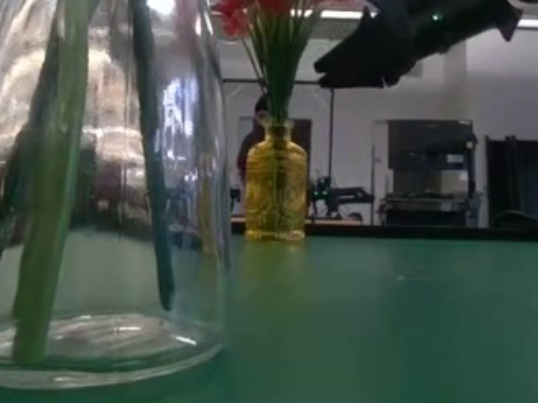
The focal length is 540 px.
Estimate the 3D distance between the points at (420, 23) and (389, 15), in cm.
7.6
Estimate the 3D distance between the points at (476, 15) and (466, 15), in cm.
1.1
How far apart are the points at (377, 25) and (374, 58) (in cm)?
3.2
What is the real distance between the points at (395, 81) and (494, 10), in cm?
13.8
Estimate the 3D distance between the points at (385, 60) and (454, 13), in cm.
10.1
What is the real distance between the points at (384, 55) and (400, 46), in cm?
2.5
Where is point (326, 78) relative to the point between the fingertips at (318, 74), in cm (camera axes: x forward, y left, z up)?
3.4, -0.9, 0.1
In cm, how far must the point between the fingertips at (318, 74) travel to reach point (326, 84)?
3.5
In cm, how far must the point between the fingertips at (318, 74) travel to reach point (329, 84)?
3.6
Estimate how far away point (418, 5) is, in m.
0.568
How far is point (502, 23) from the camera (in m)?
0.571
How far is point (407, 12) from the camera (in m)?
0.495
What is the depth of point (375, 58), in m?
0.530
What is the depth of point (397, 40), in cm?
49.2
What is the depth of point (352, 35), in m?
0.536
